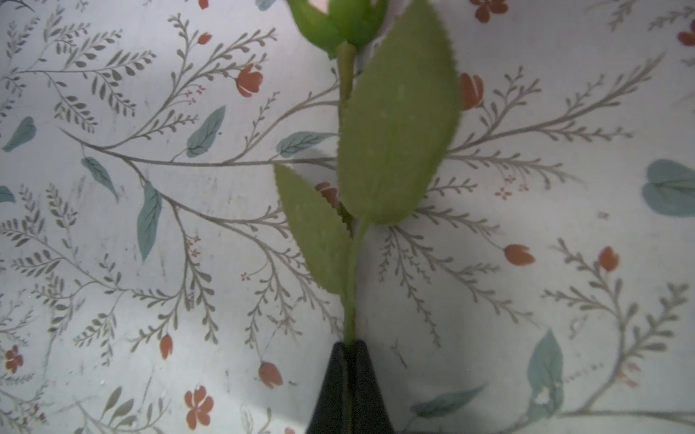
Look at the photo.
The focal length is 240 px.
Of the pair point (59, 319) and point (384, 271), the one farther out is point (59, 319).
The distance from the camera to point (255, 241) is 4.5in.
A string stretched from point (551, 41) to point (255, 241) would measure 5.8in.
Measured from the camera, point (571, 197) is 3.5in away.
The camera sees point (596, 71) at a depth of 3.6in.
